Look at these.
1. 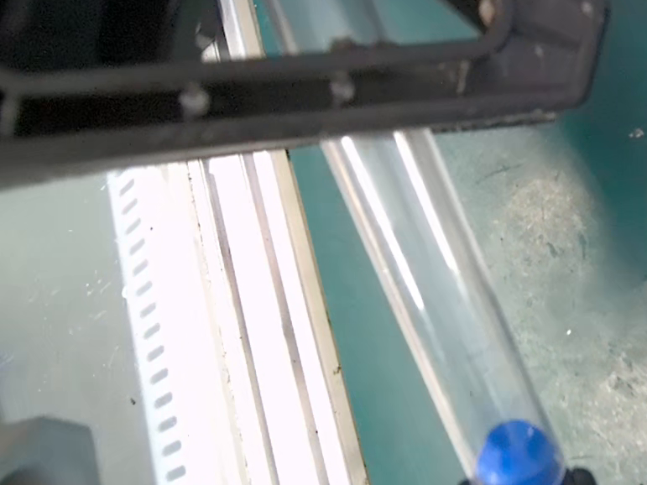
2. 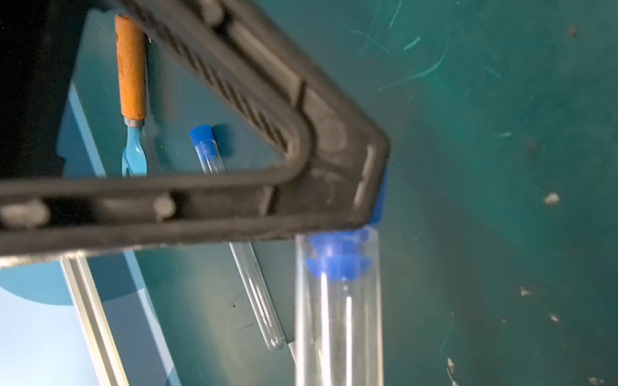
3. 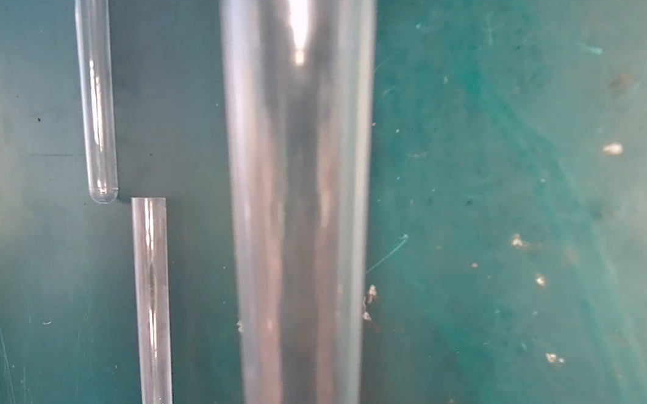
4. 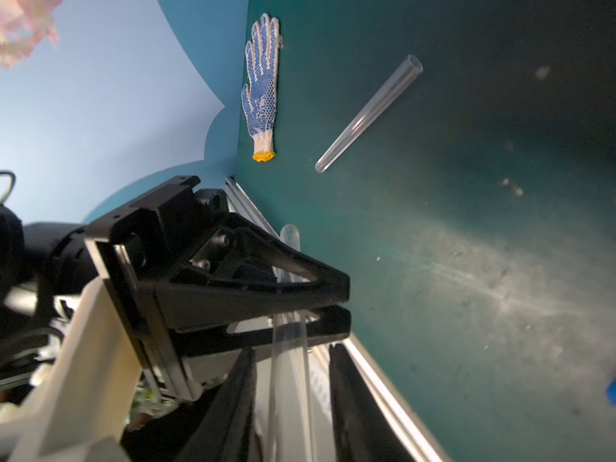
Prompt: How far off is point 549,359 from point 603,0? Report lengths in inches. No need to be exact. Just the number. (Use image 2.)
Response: 4

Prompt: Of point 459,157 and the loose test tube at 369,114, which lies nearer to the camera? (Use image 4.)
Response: point 459,157

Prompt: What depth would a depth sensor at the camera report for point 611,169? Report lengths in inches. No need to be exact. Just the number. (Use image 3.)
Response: 4

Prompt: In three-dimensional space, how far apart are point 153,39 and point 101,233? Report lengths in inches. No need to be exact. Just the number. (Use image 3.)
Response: 4

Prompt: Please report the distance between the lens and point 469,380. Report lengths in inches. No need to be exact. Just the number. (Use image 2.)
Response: 6

